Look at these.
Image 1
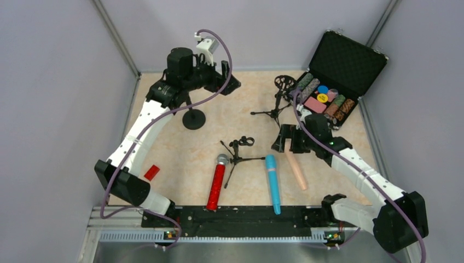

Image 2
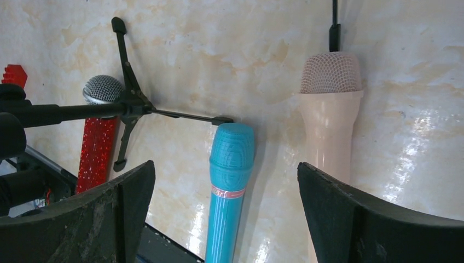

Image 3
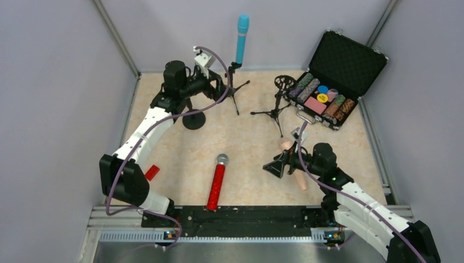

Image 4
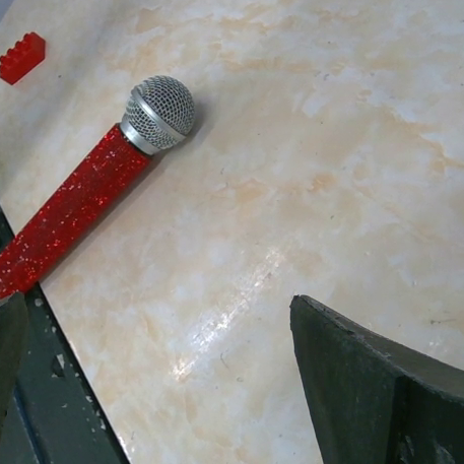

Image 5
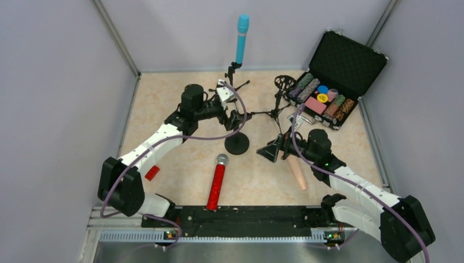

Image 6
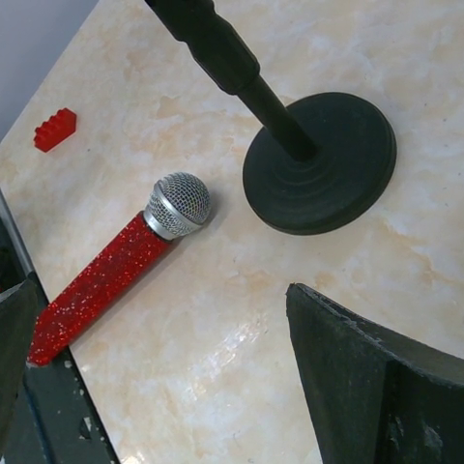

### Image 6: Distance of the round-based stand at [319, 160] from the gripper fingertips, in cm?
18.8 centimeters.

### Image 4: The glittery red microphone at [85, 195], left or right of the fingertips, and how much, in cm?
Left by 6.1 centimeters.

